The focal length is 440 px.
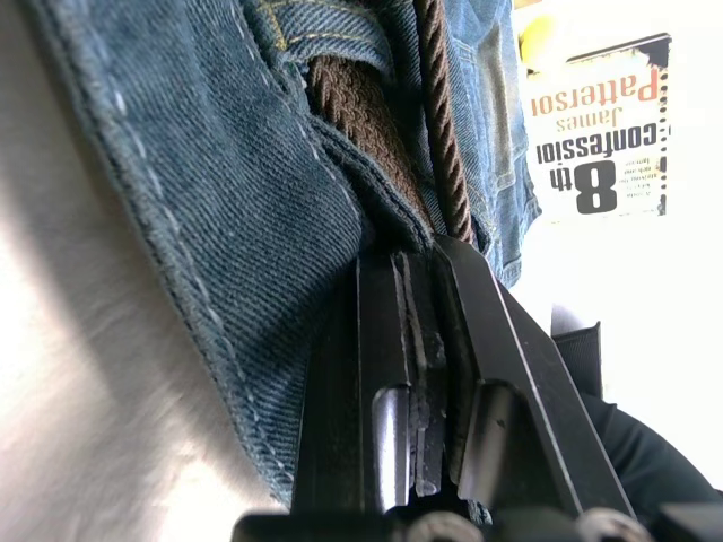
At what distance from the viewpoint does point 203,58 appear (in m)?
0.071

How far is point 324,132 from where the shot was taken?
0.084 meters

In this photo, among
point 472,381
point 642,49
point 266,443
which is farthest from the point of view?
point 642,49

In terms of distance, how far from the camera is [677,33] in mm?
621

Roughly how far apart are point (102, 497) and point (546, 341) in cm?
7.4

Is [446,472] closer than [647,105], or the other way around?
[446,472]

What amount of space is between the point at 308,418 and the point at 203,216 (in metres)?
0.035

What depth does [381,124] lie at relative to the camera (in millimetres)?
97

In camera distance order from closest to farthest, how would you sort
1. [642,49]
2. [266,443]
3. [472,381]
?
1. [472,381]
2. [266,443]
3. [642,49]

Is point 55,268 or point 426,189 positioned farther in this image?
point 426,189

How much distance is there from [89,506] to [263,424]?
2.9cm

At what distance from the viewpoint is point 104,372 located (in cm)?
7.1

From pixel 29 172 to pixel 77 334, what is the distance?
24 millimetres

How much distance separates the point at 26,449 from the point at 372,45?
9.1 cm

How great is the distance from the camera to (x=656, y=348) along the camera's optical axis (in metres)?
0.871

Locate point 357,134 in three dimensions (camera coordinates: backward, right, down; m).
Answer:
(-0.090, -0.001, -0.026)

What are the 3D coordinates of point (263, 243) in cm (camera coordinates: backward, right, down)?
(-7.5, -1.7, -0.4)

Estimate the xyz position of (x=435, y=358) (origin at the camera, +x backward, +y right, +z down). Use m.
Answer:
(-0.062, 0.010, 0.013)

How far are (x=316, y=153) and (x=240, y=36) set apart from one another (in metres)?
0.023

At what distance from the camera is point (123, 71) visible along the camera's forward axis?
0.199 feet

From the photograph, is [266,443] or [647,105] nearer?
[266,443]

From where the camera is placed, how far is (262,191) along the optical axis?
7.5 cm

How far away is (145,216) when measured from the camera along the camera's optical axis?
6.5 centimetres
